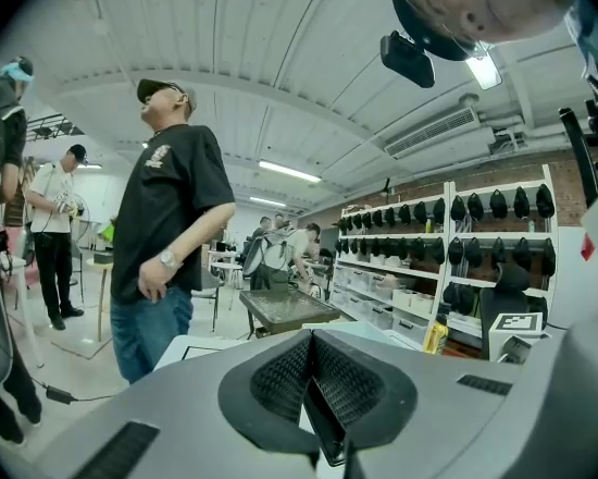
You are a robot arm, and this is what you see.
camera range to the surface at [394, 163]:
2.7 meters
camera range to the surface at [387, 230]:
2.4 meters
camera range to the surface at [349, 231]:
3.2 meters
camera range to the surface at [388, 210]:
2.1 meters
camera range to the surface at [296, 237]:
1.8 meters
